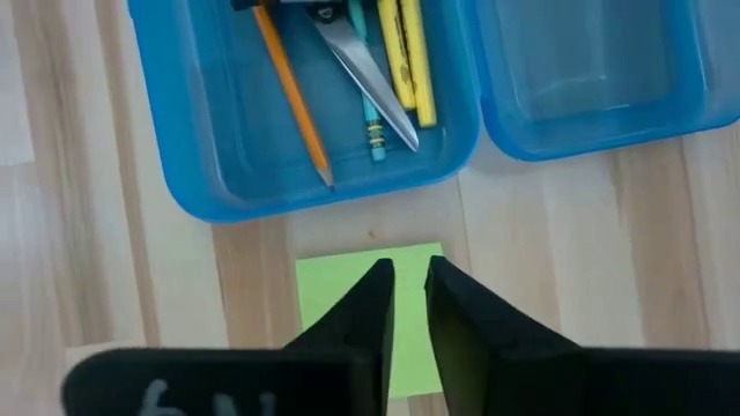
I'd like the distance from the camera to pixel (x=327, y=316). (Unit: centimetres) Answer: 7.1 cm
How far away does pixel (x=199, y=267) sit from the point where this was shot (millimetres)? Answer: 198 mm
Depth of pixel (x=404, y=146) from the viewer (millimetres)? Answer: 192 mm
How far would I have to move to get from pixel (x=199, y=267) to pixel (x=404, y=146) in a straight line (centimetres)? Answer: 12.5 cm
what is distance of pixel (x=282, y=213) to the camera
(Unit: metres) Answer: 0.198 m
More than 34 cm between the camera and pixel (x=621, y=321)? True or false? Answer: false
